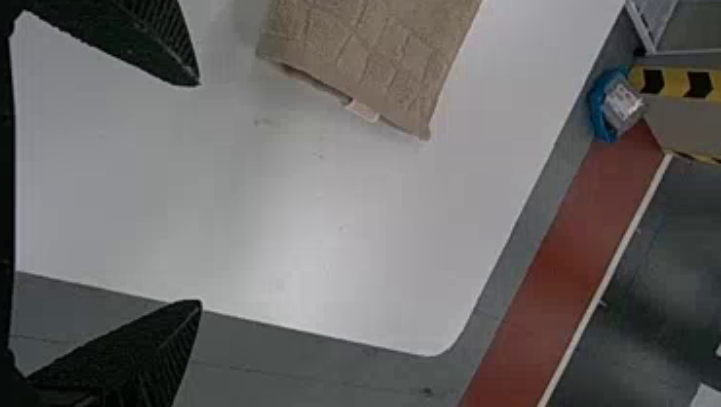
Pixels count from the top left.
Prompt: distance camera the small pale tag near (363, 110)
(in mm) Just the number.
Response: 310

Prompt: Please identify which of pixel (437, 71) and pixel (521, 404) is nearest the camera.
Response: pixel (437, 71)

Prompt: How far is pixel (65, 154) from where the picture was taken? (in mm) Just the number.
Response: 233

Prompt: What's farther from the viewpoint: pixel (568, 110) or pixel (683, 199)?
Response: pixel (683, 199)

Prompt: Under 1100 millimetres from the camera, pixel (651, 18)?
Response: No

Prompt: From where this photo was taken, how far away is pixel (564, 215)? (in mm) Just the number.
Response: 2084

